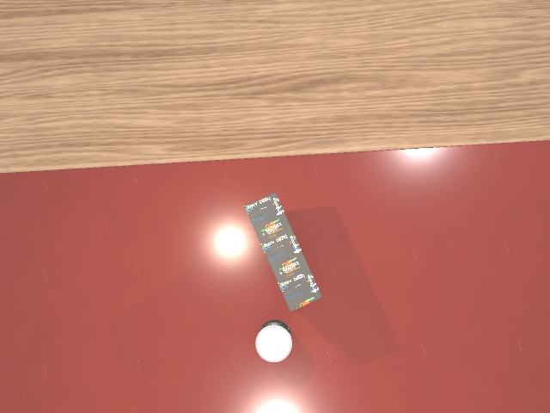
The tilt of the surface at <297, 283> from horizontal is 0 deg.
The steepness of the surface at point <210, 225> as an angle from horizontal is 0 deg.
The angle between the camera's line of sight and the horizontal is 82 deg.
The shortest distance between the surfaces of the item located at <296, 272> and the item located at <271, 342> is 1.5 inches.
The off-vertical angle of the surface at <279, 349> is 90 deg.
